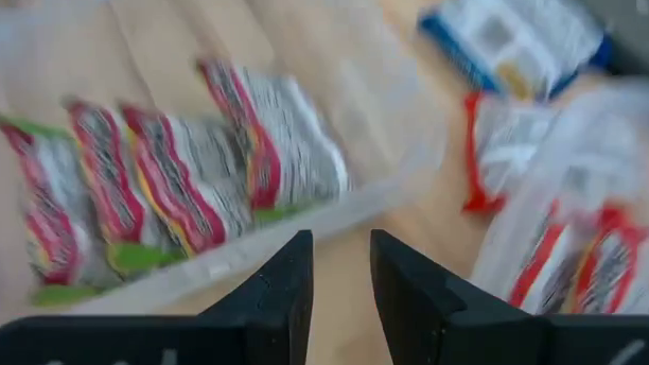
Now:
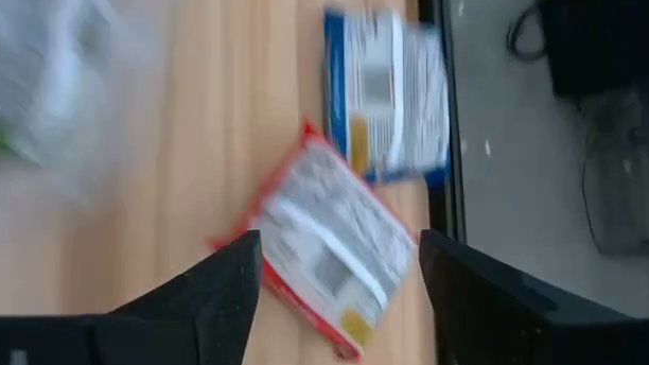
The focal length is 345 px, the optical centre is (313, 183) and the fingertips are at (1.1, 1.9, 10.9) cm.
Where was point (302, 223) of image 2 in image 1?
[514, 158]
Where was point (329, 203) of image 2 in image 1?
[523, 134]
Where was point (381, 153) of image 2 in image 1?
[541, 73]
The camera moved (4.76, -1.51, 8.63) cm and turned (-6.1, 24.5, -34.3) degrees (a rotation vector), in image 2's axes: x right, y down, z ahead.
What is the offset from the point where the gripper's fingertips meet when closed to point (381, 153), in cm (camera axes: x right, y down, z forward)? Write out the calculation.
Same point in image 1: (541, 73)
Lens distortion: small, but the point shifts too little to triangulate reliably
Depth ≈ 26.8 cm
Right of the camera = (x − centre x) × depth / focal length = (381 − 313) × 26.8 / 345 = 5.3 cm
Down from the camera = (y − centre y) × depth / focal length = (153 − 183) × 26.8 / 345 = -2.3 cm
From the fingertips = (right, down, depth) − fingertips = (5.3, -2.3, 26.8) − (1.1, 1.9, 10.9) = (4.2, -4.2, 15.9) cm
Between the fingers? no
